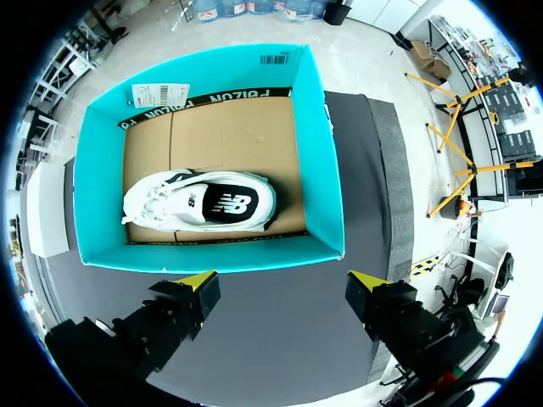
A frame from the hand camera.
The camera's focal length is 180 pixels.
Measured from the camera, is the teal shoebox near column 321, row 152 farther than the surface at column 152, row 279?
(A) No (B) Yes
(A) No
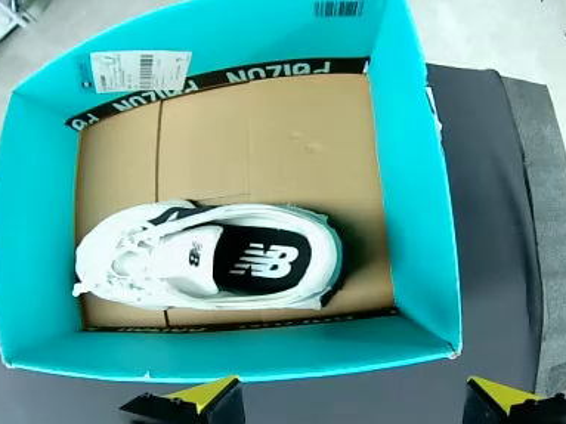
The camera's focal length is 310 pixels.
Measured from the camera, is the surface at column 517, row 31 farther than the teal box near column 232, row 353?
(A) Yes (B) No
(A) Yes
